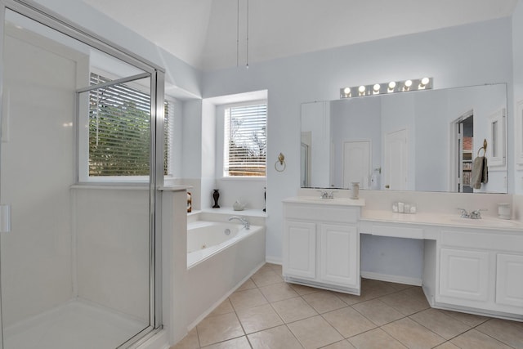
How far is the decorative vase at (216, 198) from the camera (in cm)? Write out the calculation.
Opposite edges: (216, 188), (216, 208)
Real size ~ 30.5 cm
Apparent size = 208 - 188 = 20 px
Focal length ~ 260 px
Distance = focal length * real size / apparent size = 260 * 30.5 / 20 = 396.5 cm
